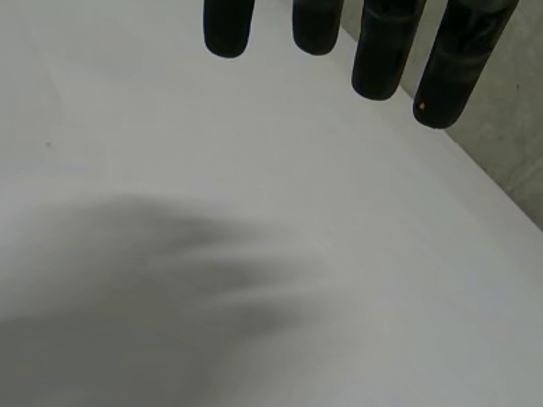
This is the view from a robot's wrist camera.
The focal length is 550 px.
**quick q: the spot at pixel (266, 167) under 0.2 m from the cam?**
no

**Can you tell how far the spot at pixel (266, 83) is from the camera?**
0.420 m

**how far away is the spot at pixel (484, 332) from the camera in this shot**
0.338 m

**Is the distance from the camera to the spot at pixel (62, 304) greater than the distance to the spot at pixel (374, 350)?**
no

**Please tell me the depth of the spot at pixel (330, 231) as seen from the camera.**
0.310 m

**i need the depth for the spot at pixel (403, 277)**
0.325 m

